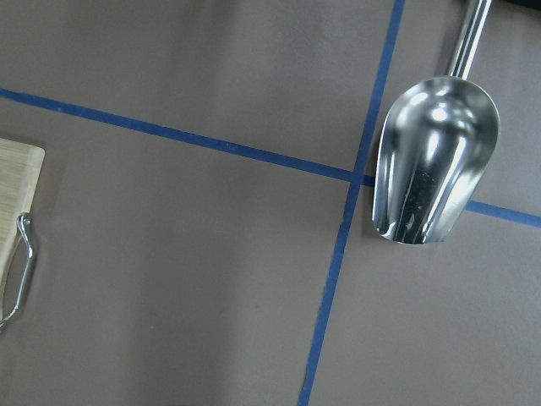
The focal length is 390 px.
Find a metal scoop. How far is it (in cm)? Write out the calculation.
Location: (432, 160)
Opposite edges: (396, 100), (496, 145)
Size in pixels = sqrt((496 - 396)**2 + (145 - 100)**2) = 110 px
True size ~ 9.3 cm
Distance from the camera = focal length * true size / size in pixels = 390 * 9.3 / 110 = 33.0 cm
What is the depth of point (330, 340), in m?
0.360
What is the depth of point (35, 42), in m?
0.368
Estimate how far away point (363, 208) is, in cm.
36.5
